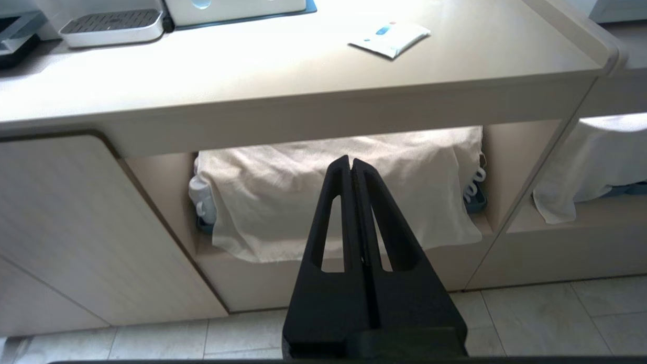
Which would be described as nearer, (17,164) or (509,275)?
(17,164)

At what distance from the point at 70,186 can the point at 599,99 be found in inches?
38.07

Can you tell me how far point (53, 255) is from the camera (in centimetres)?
80.8

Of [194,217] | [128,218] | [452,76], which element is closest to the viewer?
[452,76]

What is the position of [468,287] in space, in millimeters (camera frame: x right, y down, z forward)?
(502, 368, 1176)

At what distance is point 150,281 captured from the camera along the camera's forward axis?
93.6cm

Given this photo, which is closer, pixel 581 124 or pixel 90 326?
pixel 581 124

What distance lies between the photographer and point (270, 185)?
0.864 meters

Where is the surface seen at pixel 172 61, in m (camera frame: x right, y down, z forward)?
(-0.276, -0.221, 0.617)

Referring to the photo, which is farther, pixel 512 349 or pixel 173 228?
pixel 512 349

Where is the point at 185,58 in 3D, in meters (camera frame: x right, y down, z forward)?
(-0.253, -0.226, 0.620)

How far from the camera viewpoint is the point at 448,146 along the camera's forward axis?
32.40 inches

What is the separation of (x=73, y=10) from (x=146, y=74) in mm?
284

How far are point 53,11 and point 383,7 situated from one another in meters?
0.667

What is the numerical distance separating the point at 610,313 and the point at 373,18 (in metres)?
1.258

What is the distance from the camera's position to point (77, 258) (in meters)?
0.823

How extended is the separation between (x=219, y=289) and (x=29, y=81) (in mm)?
706

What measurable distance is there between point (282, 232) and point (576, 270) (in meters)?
1.001

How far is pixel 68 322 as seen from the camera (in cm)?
111.2

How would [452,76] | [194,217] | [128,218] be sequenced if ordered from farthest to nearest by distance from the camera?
[194,217] > [128,218] > [452,76]

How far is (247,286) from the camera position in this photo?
1033 mm

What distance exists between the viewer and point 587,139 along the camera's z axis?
2.742 ft

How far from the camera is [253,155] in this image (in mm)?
865
